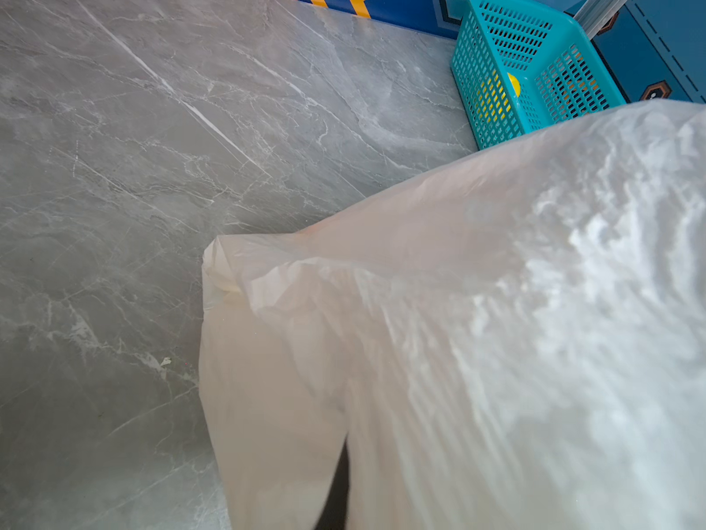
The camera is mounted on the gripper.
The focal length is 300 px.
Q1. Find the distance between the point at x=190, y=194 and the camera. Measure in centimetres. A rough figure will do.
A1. 32

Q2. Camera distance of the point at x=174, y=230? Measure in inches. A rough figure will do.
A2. 12

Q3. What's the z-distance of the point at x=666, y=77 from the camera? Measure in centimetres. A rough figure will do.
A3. 49

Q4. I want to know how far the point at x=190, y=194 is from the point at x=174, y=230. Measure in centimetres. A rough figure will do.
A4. 4

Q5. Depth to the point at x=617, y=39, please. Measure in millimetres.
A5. 560

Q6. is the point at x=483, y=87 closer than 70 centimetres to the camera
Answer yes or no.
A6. yes

